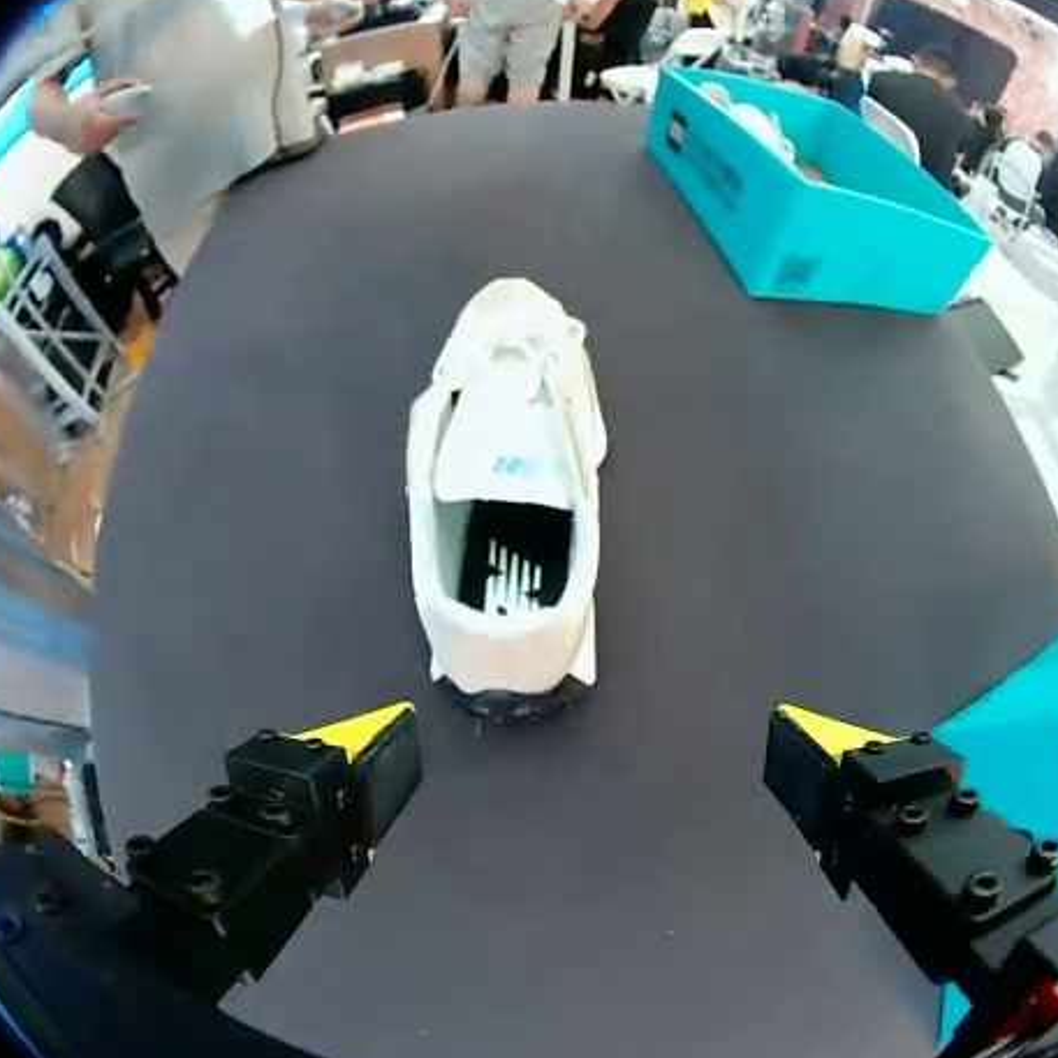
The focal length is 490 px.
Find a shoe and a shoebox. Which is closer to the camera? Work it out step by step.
Shoe: pixel (508, 441), depth ≈ 22.3 cm
Shoebox: pixel (843, 223), depth ≈ 32.4 cm
Compare the depths: 22.3 < 32.4
Closer: shoe
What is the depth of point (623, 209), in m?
0.453
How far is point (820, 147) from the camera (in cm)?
52.9
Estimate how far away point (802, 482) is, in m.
0.342
